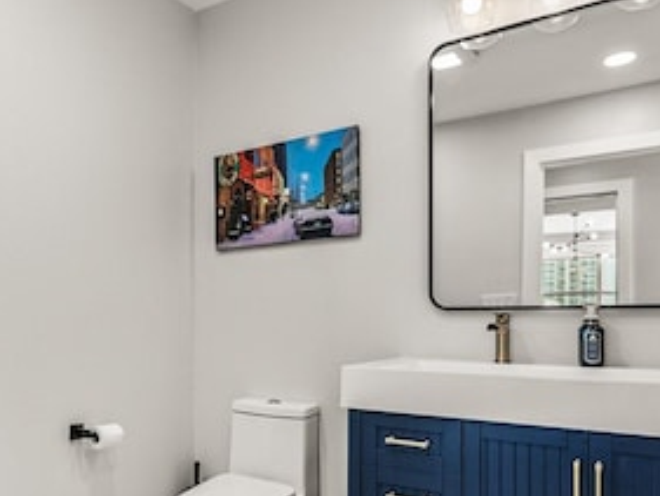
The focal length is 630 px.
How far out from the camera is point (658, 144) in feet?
6.93

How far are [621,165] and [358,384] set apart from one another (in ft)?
3.51

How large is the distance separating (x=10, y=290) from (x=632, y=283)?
6.55ft

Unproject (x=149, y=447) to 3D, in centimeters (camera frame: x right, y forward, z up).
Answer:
(-79, 253, -87)

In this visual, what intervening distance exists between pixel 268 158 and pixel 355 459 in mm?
1389

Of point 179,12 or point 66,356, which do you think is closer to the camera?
point 66,356

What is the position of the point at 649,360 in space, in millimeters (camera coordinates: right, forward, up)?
(944, 2045, -359)

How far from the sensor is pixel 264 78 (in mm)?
2820

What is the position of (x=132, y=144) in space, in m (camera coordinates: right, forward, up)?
(-0.84, 2.60, 0.42)

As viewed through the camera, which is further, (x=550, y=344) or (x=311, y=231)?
(x=311, y=231)

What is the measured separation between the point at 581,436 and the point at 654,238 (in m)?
0.75

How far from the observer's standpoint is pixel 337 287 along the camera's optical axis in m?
2.56

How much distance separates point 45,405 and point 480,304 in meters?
1.58

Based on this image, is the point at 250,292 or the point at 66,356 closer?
the point at 66,356

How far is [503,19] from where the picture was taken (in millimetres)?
2385

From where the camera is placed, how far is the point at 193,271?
2892 mm

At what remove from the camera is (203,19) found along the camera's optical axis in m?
3.05

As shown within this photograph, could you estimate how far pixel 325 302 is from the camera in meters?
2.57

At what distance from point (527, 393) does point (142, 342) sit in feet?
5.14

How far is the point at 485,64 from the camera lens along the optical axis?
2.38 metres

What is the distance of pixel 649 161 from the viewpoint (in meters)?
2.12
